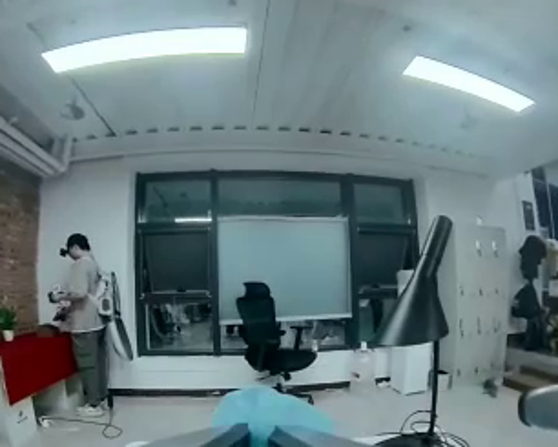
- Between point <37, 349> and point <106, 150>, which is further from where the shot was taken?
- Point <106, 150>
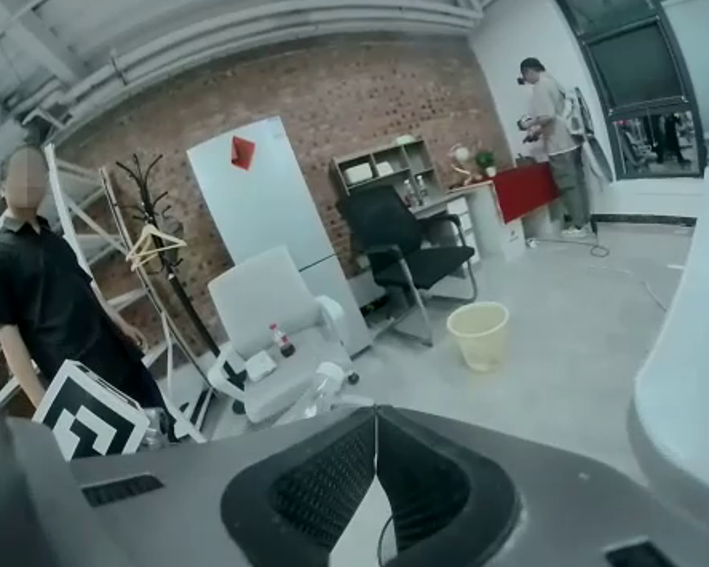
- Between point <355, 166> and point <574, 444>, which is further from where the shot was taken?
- Point <355, 166>
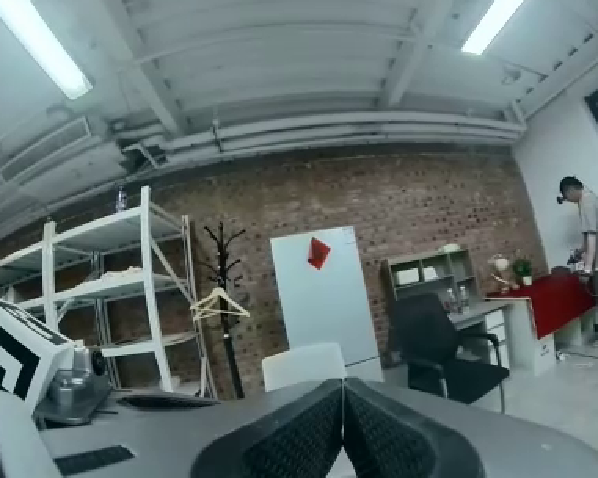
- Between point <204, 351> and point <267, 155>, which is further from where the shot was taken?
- Point <267, 155>
